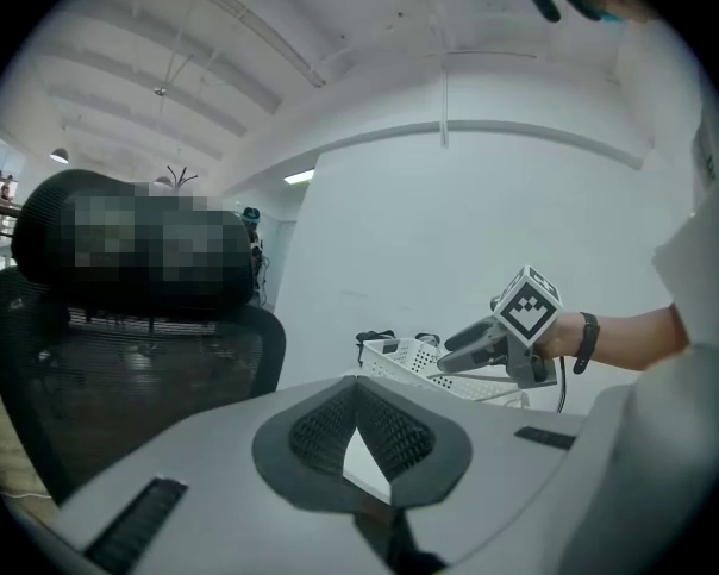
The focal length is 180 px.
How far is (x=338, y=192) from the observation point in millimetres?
1162

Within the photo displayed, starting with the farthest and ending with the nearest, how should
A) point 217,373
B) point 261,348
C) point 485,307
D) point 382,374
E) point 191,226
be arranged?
point 485,307 → point 382,374 → point 261,348 → point 217,373 → point 191,226

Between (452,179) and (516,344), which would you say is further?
(452,179)

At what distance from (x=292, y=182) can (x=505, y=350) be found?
3.751 metres

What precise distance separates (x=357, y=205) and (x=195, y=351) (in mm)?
1080

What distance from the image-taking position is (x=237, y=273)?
23.6 centimetres

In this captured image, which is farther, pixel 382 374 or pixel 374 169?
pixel 374 169

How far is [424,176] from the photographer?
2.846ft

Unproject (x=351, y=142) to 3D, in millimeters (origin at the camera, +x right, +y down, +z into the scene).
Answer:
(-54, -1104, 1147)

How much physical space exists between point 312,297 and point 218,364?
0.930 m

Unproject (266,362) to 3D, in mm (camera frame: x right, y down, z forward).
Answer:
(-179, 145, 309)

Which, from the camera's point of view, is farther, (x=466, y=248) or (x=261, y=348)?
(x=466, y=248)

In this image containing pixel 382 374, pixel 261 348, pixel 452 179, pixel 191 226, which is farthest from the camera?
pixel 452 179

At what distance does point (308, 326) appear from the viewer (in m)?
1.155

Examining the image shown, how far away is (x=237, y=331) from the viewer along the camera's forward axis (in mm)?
277

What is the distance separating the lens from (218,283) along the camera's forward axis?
22.2 cm

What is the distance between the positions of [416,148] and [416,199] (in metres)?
0.377

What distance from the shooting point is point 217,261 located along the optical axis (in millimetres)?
216

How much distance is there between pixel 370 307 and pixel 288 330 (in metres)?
0.691

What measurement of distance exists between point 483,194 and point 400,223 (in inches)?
17.42

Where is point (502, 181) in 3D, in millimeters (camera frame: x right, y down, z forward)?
(697, -512, 665)

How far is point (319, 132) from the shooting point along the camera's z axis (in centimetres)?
131.6

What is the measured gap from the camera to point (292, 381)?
1.191 metres
